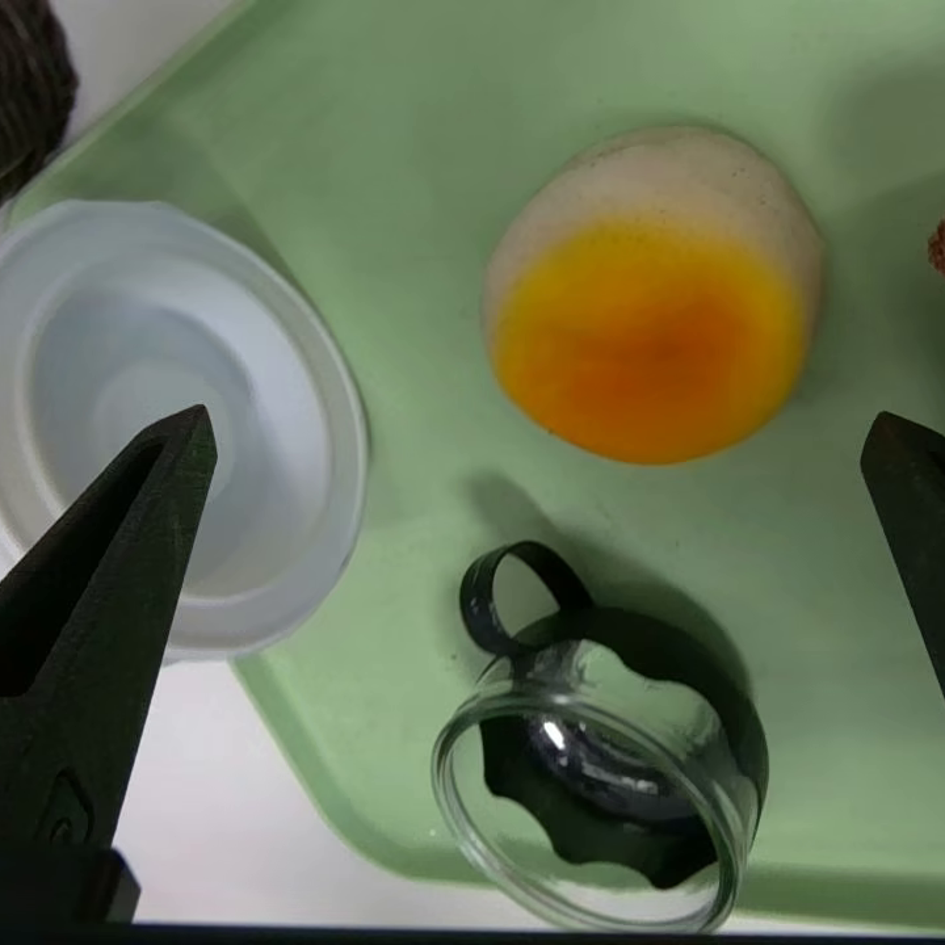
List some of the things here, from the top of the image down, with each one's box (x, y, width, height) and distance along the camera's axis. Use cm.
- orange and white bun: [484, 127, 338, 336], 15.0 cm
- glass cup: [433, 542, 333, 391], 23.9 cm

